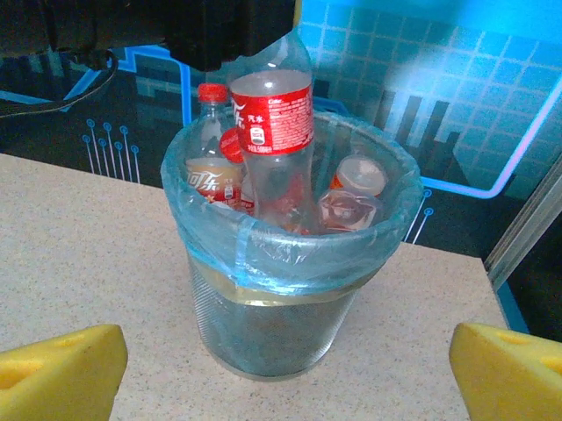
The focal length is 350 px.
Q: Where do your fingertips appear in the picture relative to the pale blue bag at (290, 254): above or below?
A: below
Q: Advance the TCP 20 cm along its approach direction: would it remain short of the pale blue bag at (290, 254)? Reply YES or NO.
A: NO
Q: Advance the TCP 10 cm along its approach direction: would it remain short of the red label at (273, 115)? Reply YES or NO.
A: YES
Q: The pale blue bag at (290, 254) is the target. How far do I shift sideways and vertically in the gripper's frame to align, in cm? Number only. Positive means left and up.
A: -0.4, -7.3
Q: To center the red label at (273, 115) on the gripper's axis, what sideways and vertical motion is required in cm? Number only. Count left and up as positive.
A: 0.8, 2.8
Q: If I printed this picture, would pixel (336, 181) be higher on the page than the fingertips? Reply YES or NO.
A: YES
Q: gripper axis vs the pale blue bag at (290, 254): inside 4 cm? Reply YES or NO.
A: NO
